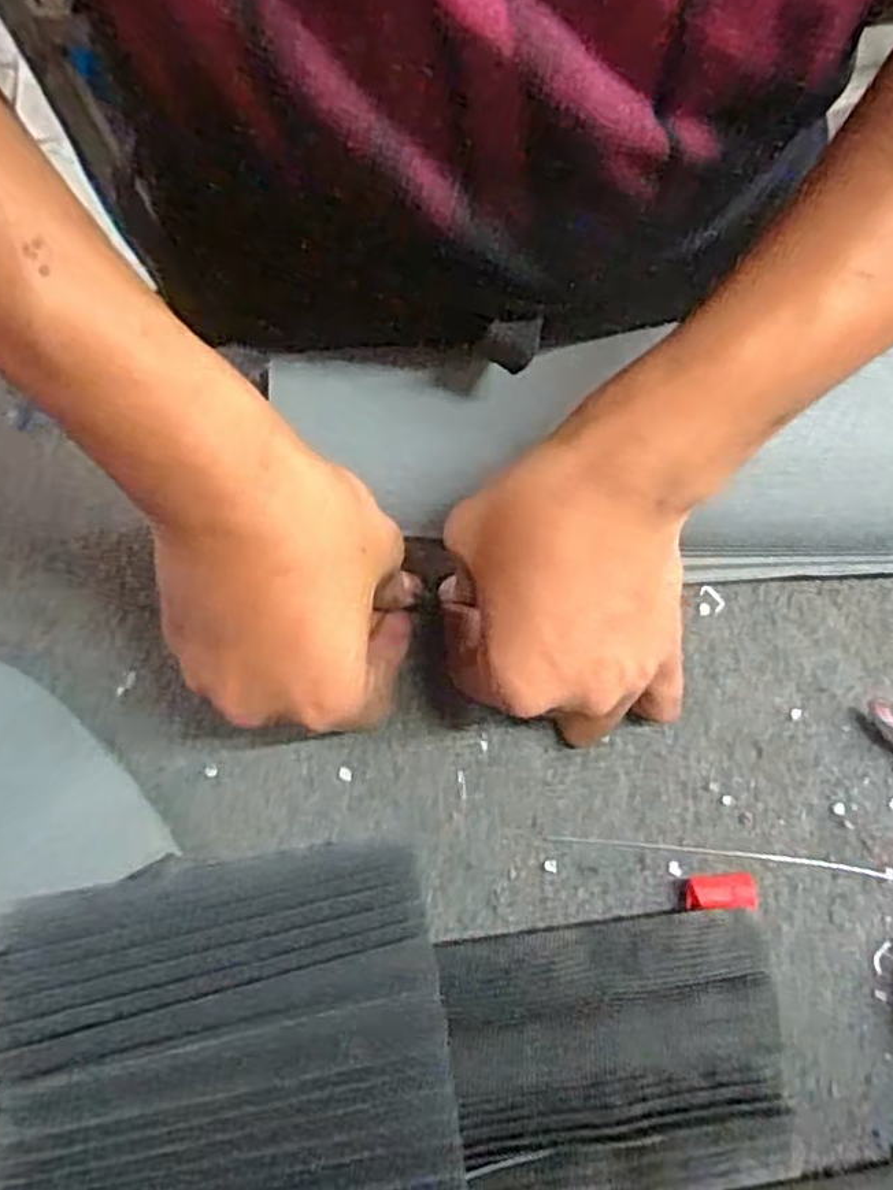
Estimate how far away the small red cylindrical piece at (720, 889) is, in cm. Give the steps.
Endpoints: (682, 892), (758, 892)
Physical size ≈ 3.2 cm
Apparent size = 758 − 682 = 76 px
Focal length ≈ 880 px
Distance = focal length × physical size / apparent size = 880 × 3.2 / 76 = 37.1 cm
